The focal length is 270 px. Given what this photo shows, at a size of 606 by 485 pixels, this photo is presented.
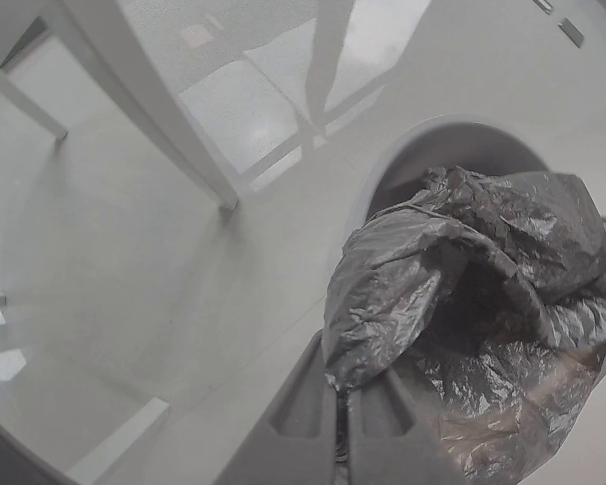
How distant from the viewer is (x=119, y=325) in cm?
38.1

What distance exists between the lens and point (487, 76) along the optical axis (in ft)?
1.527

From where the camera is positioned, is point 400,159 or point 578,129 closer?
point 400,159

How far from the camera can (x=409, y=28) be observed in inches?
18.37

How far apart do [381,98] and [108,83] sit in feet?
1.490

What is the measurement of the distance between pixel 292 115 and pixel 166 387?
0.477 metres

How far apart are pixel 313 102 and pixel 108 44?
1.295ft

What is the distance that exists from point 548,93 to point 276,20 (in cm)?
72.3

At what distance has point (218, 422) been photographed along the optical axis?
377 millimetres

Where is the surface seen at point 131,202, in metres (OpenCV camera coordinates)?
(-0.276, -0.054, 0.400)

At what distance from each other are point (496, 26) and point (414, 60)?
376mm

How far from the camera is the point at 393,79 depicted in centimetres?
44.9

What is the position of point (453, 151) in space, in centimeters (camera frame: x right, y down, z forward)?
(13.4, -7.8, 21.1)

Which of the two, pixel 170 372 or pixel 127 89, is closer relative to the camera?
pixel 127 89

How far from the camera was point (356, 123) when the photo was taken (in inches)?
17.19

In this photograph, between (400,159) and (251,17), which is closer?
(400,159)

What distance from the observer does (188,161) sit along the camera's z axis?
22.6cm

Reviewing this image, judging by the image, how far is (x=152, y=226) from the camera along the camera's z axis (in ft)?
1.309

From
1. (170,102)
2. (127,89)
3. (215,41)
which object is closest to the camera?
(127,89)

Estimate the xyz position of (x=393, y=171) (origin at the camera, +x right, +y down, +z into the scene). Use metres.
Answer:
(0.064, -0.049, 0.183)

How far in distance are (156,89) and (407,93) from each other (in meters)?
0.467

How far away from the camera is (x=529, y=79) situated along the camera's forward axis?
18.68 inches

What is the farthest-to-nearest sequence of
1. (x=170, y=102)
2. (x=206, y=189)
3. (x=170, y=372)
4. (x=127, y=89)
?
1. (x=170, y=372)
2. (x=206, y=189)
3. (x=170, y=102)
4. (x=127, y=89)
